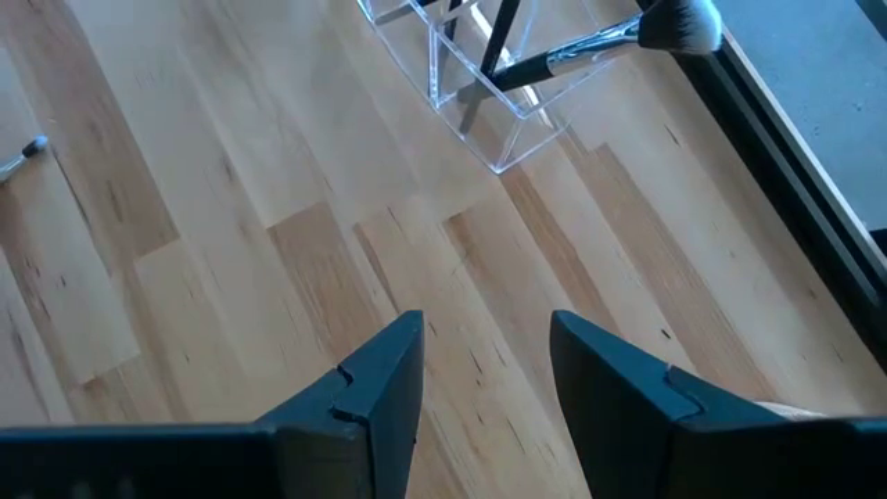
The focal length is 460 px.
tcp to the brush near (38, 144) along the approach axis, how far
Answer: 16.5cm
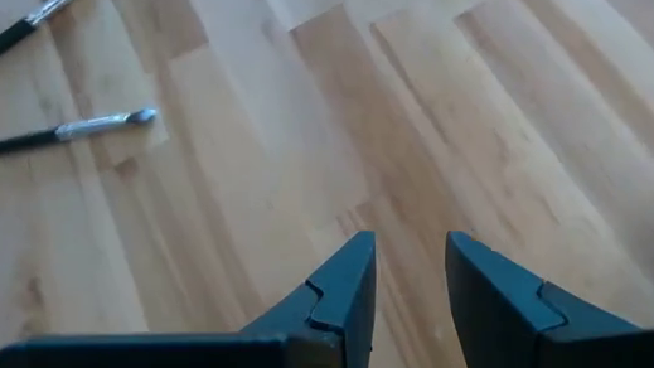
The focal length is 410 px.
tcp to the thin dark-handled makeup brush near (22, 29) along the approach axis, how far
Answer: 17.7cm
